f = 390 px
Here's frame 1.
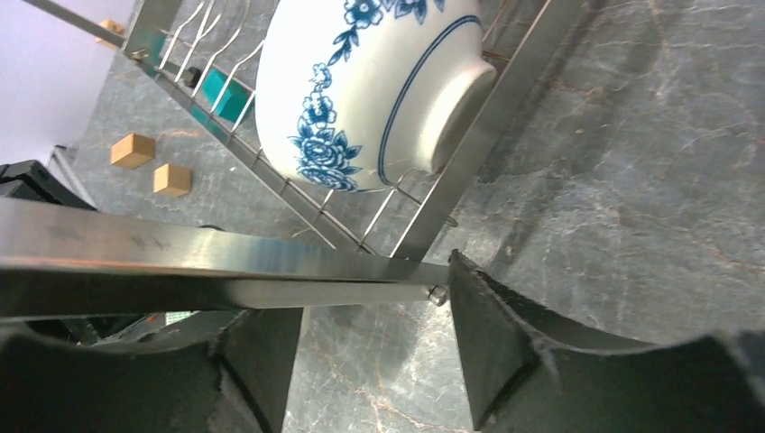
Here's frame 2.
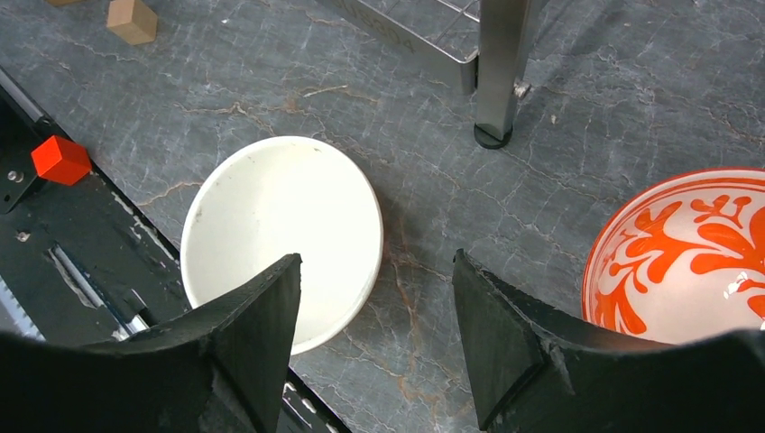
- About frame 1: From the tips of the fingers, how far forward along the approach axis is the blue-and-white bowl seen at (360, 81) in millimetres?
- Around 33 mm to go.
